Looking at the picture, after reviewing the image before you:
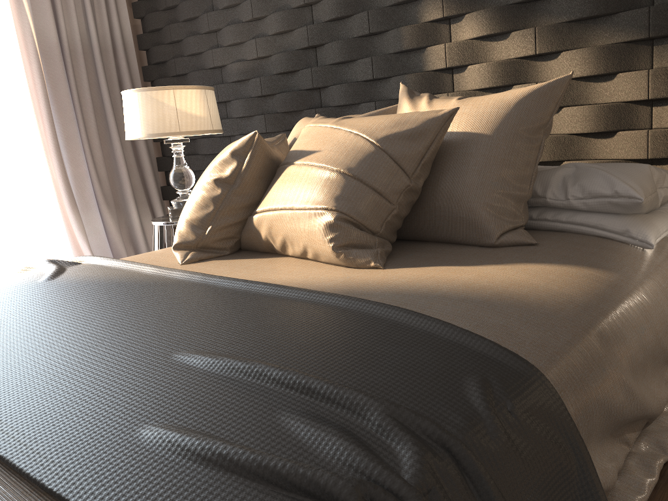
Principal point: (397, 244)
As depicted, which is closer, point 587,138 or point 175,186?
point 587,138

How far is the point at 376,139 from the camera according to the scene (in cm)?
157

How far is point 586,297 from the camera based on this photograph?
4.08 ft

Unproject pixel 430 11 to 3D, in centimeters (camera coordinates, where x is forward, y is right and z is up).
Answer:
(239, 14, 97)

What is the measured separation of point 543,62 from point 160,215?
9.26 ft

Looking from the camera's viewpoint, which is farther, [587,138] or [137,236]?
[137,236]

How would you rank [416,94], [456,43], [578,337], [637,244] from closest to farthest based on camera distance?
[578,337]
[637,244]
[416,94]
[456,43]

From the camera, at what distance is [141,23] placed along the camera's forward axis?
3.86 m

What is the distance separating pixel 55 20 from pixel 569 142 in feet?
10.4

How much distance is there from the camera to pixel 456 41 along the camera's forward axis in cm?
238

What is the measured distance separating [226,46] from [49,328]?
2505 millimetres

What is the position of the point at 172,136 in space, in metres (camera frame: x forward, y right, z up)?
(2.87, -1.12, 0.54)

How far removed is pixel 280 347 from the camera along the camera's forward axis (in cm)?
94

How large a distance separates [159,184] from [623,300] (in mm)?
3492

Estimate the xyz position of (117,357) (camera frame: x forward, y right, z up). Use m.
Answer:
(0.95, -0.46, -0.19)

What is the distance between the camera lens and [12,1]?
10.5 ft

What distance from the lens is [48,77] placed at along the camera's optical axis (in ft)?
11.2

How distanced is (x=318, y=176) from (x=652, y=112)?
120 cm

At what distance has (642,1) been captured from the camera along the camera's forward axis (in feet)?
6.31

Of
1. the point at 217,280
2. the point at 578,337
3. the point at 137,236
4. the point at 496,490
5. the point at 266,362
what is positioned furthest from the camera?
the point at 137,236

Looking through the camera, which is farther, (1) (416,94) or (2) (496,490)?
(1) (416,94)

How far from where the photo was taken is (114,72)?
12.2ft

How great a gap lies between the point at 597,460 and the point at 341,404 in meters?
0.55
